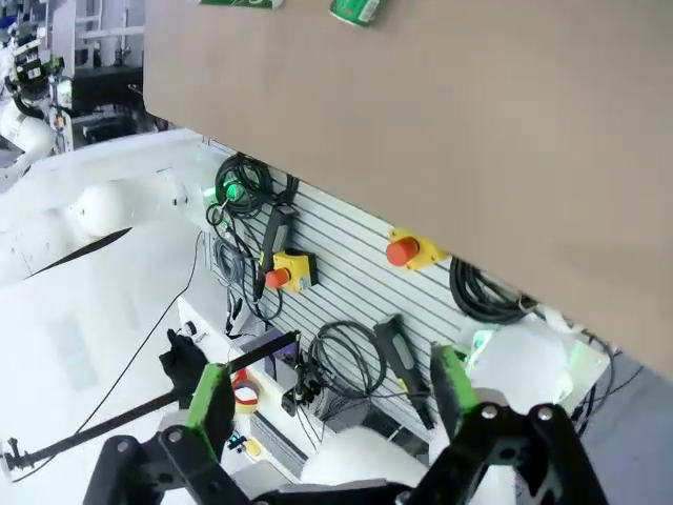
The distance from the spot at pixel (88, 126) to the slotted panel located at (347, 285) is three hundred fifty-two centimetres.
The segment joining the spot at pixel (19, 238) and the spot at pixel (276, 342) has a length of fifty-eight centimetres.
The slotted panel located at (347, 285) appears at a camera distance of seventy-eight centimetres.
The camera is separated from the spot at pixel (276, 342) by seventy-four centimetres.
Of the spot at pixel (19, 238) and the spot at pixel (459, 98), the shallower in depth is the spot at pixel (459, 98).
